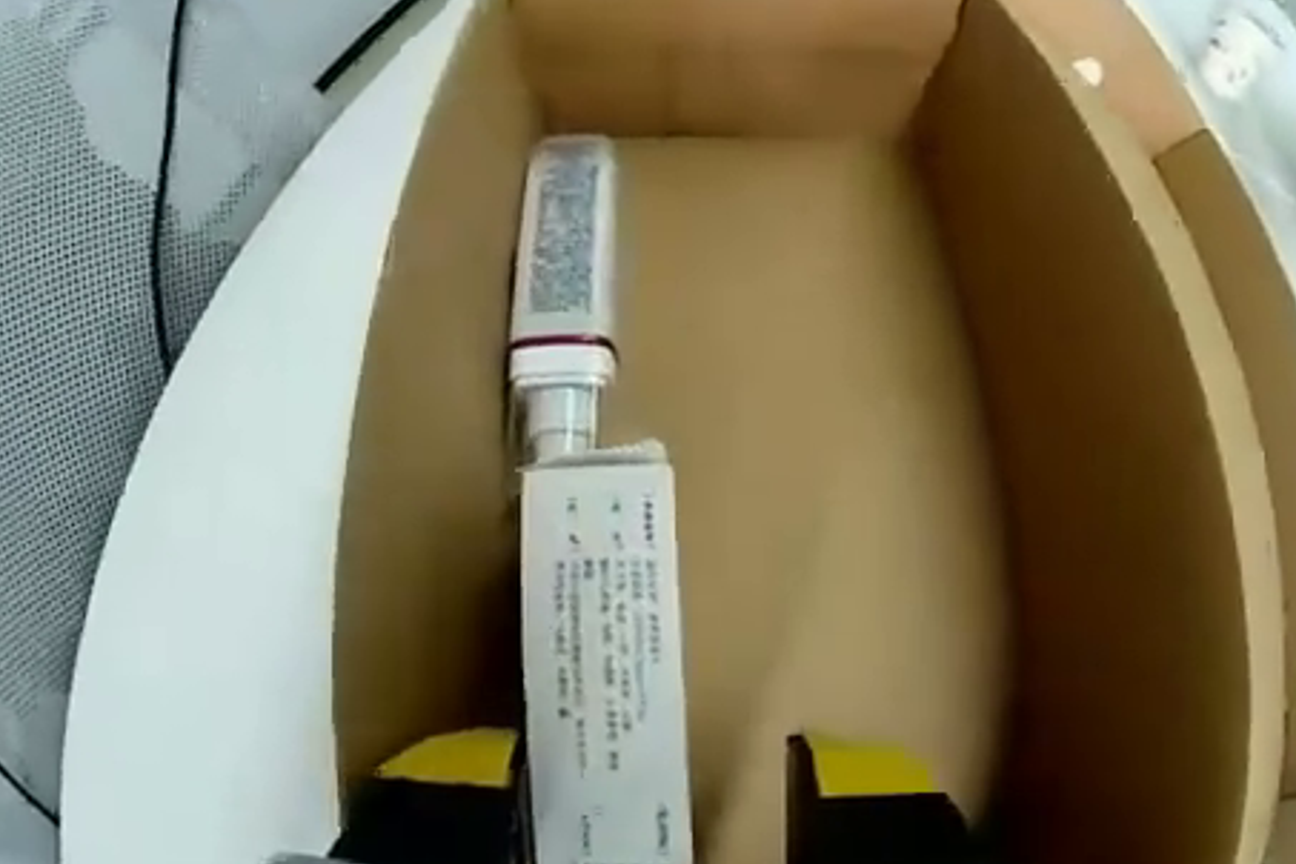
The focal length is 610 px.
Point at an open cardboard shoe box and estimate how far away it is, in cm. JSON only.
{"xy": [1088, 404], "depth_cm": 12.2}
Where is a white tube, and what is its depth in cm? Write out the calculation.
Location: (565, 261)
Edges: (513, 299), (611, 301)
Size in the image = sqrt((611 - 513)^2 + (301 - 299)^2) = 98 px
True size ≈ 2.7 cm
Distance = focal length * true size / size in the image = 610 * 2.7 / 98 = 16.8 cm
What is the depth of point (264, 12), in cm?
100.1
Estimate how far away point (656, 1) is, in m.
0.150
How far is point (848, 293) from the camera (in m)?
0.187
